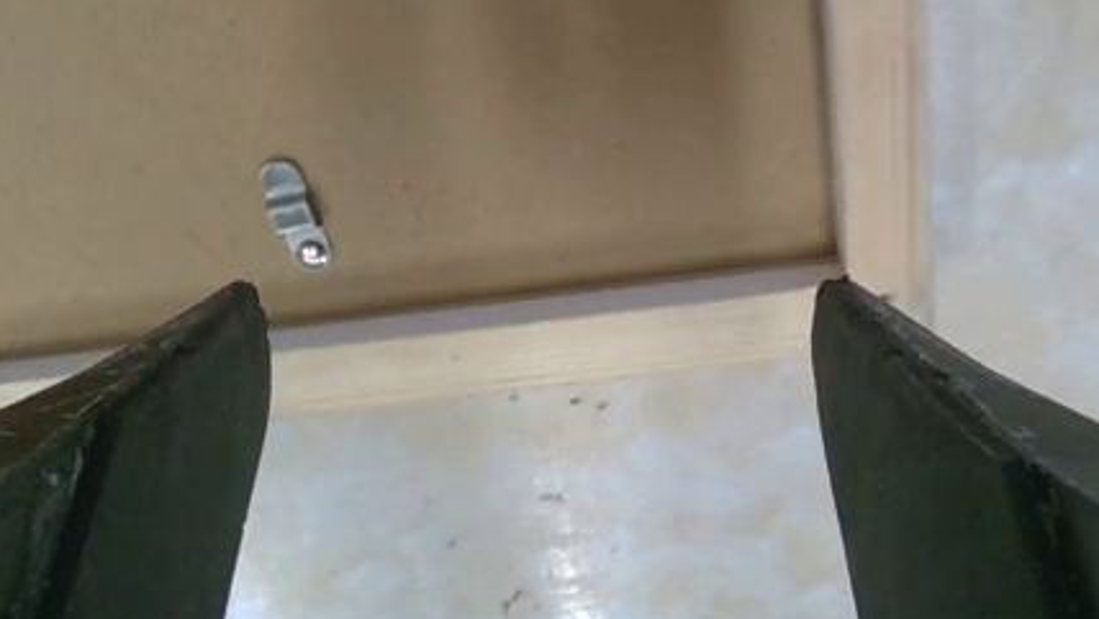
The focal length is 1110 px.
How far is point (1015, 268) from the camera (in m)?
0.215
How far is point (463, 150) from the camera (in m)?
0.205
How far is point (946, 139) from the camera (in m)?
0.204
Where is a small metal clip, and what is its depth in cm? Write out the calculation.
Pixel: (294, 222)
Edge pixels: (273, 159), (313, 268)
Apparent size = sqrt((313 - 273)**2 + (268 - 159)**2) = 116 px
Actual size ~ 2.3 cm
Depth = focal length * actual size / apparent size = 1110 * 2.3 / 116 = 22.0 cm
